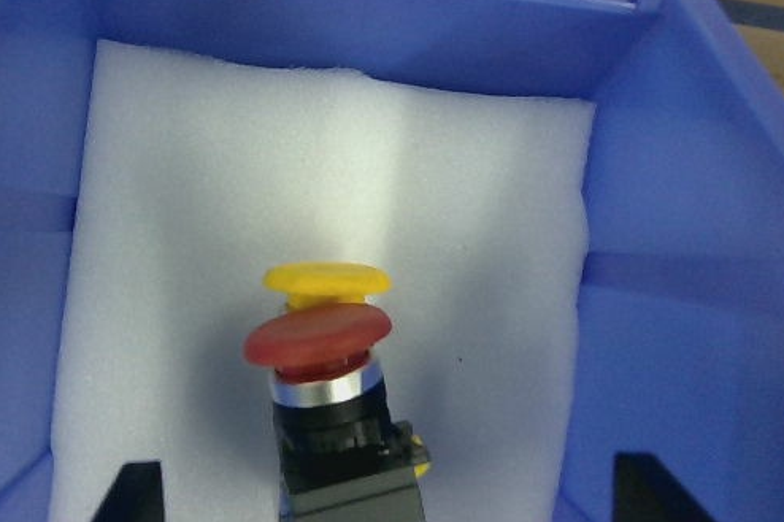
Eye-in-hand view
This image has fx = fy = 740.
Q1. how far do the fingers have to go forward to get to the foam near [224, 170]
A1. Estimated 9.3 centimetres.

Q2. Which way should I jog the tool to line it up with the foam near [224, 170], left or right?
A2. It's left for the foam near [224, 170].

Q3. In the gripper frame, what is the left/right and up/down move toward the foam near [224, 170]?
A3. It's 4.7 centimetres to the left and 6.0 centimetres up.

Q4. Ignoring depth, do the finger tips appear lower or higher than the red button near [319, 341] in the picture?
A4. The finger tips are lower in the picture.

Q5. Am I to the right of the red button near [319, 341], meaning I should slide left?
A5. Yes.

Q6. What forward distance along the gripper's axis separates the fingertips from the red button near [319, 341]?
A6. That'd be 3.2 centimetres.

